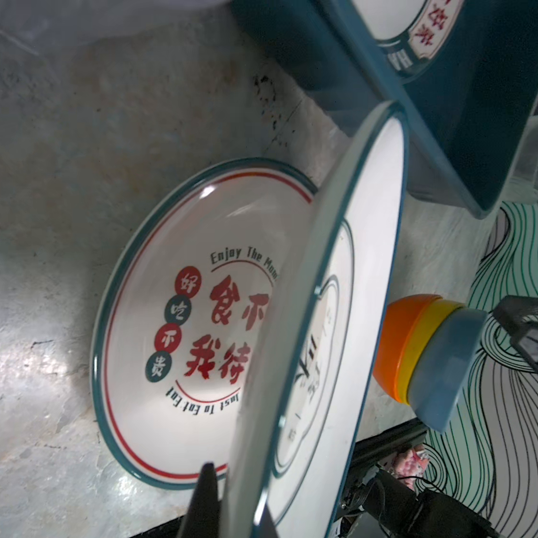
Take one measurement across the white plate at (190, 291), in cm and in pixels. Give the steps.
Physical size ~ 16.5 cm
Edges: (132, 474), (241, 160)
Apparent size = sqrt((241 - 132)**2 + (474 - 160)**2) = 332 px
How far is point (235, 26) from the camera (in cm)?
16.8
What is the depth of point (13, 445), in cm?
15.3
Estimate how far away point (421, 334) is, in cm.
29.8
